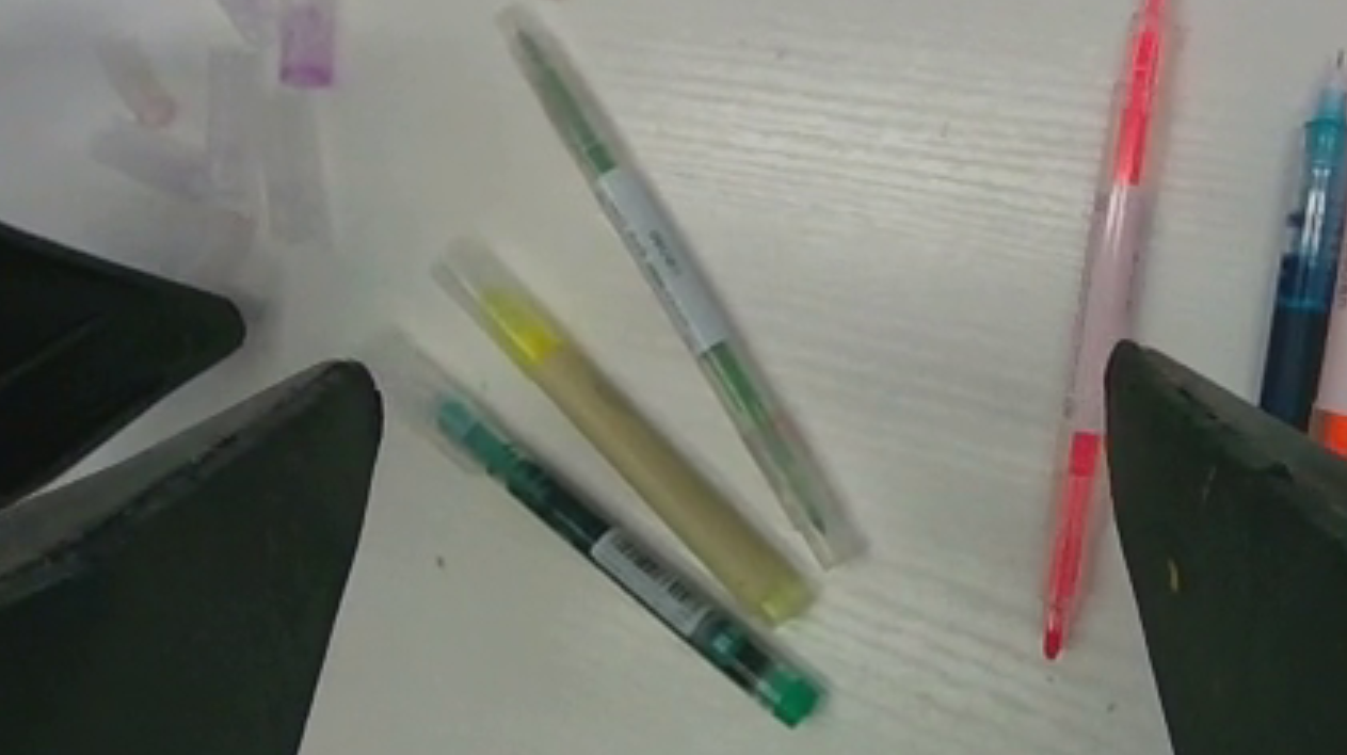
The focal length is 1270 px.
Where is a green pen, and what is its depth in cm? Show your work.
Position in the image: (657, 244)
Edges: (512, 7), (845, 558)
Size in pixels = sqrt((845 - 512)^2 + (558 - 7)^2) = 644 px
Actual size ≈ 15.4 cm
Distance = focal length * actual size / size in pixels = 1270 * 15.4 / 644 = 30.4 cm
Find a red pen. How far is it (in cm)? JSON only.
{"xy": [1127, 203], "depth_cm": 24.8}
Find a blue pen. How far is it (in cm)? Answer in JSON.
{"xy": [1303, 299], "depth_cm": 22.8}
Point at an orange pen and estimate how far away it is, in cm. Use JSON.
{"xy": [1345, 401], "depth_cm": 22.4}
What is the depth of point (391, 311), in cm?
32.0
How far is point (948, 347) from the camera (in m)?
0.26
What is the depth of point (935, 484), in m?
0.26
